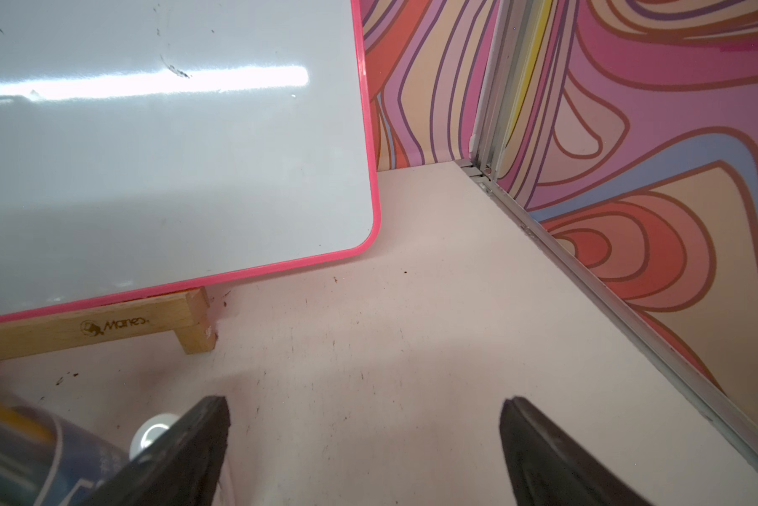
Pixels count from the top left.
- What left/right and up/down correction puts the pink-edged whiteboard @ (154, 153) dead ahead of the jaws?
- 5.5 in to the left and 2.4 in up.
